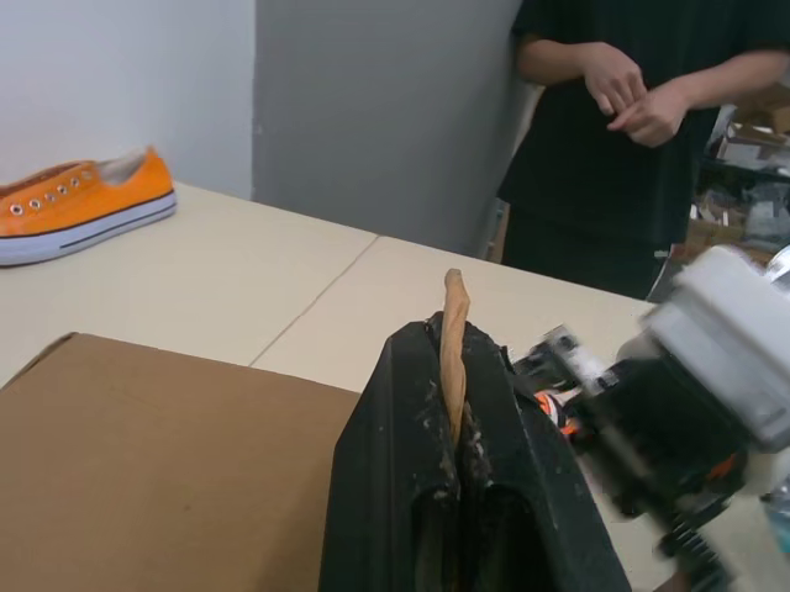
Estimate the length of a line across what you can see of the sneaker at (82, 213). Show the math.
Physical span ~ 8.7 cm
Edge pixels: (68, 164), (92, 244)
Apparent span = sqrt((92 - 68)**2 + (244 - 164)**2) = 84 px
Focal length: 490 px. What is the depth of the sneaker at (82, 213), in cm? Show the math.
Distance = focal length * physical span / apparent span = 490 * 8.7 / 84 = 50.8 cm
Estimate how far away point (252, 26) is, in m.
0.842
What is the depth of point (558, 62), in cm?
82.9
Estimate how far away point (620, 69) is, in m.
0.746
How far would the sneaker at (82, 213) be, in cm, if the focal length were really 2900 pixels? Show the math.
Distance = focal length * physical span / apparent span = 2900 * 8.7 / 84 = 300.4 cm
